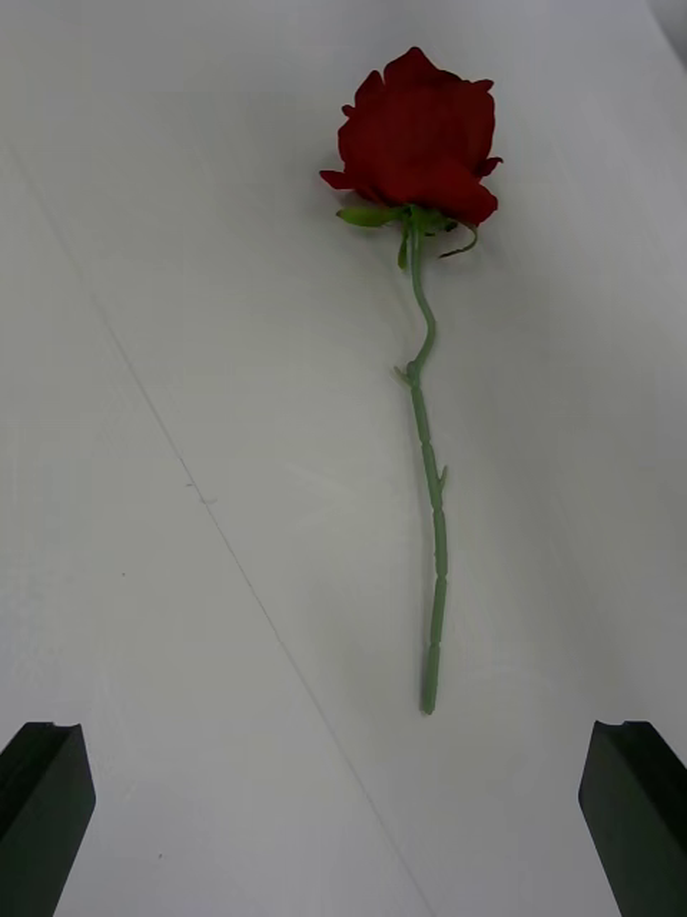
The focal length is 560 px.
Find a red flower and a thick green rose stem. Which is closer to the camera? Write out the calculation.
Red flower: pixel (418, 132), depth ≈ 25.7 cm
Thick green rose stem: pixel (414, 374), depth ≈ 29.4 cm
Depths: 25.7 < 29.4
Closer: red flower
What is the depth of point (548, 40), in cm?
37.2
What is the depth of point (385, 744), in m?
0.260
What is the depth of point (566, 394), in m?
0.323
